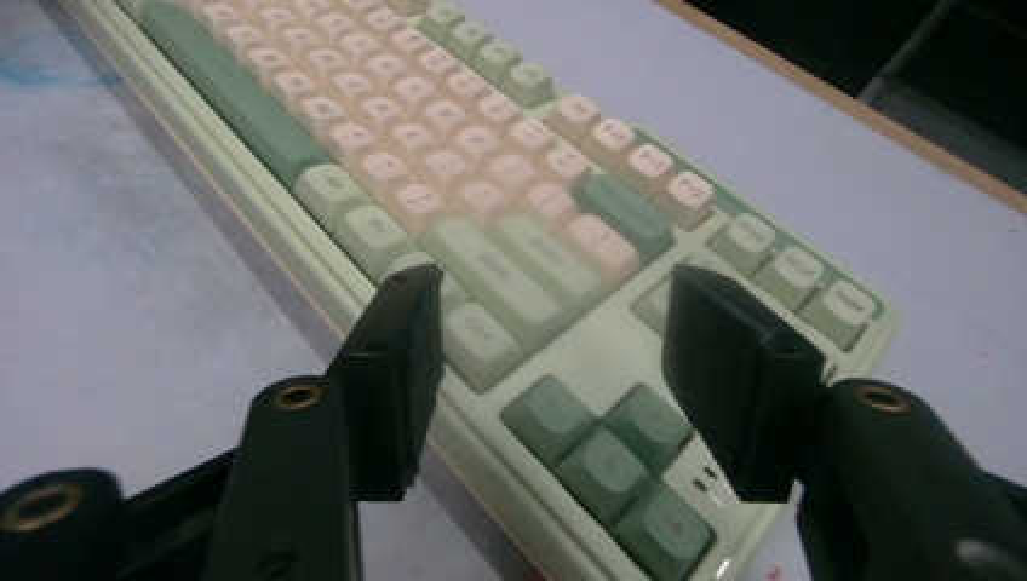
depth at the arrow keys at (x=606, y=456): 5 in
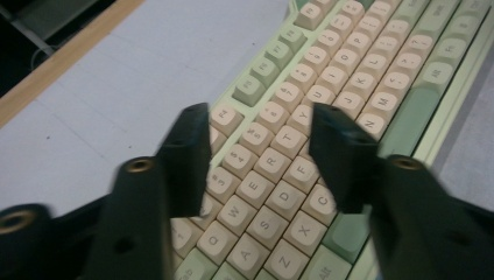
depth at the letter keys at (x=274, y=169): 6 in
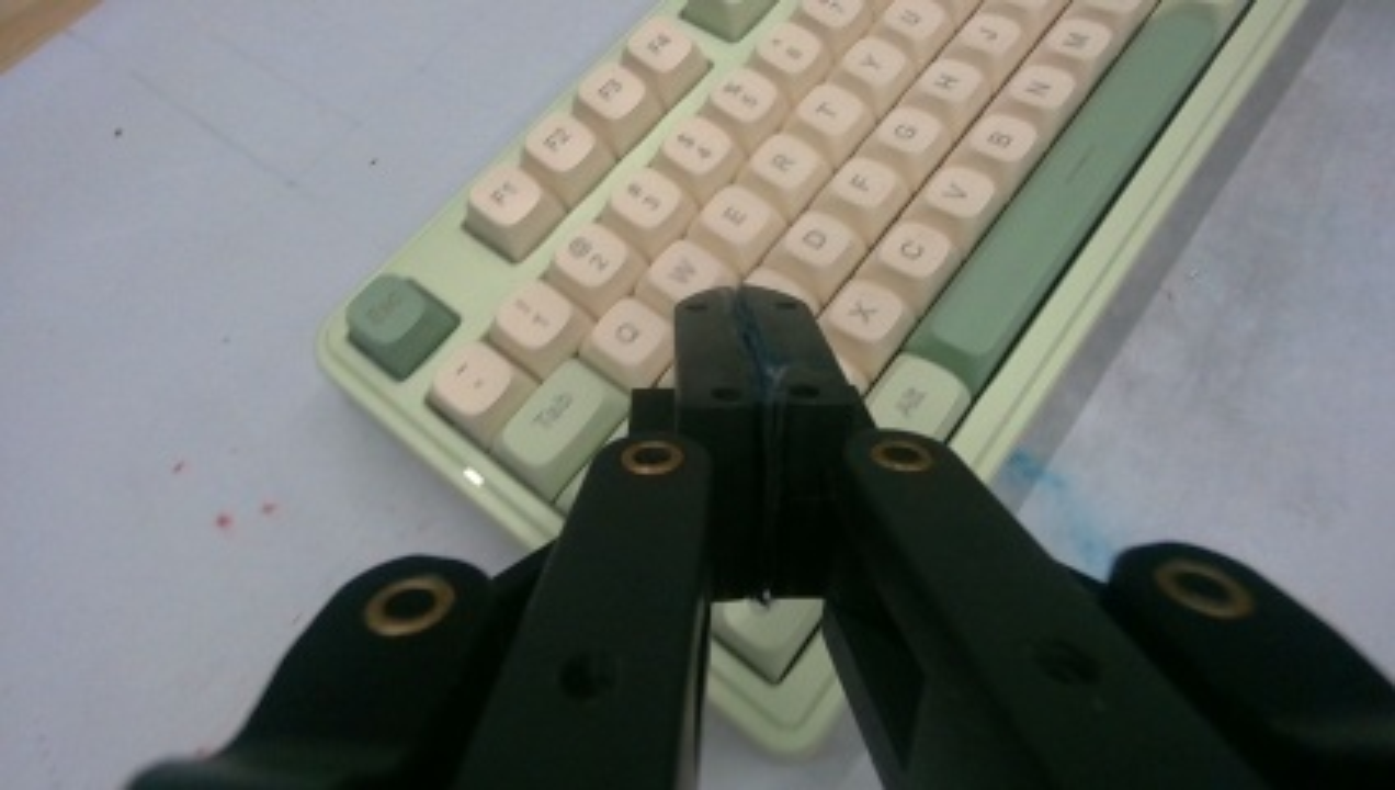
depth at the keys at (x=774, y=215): 6 in
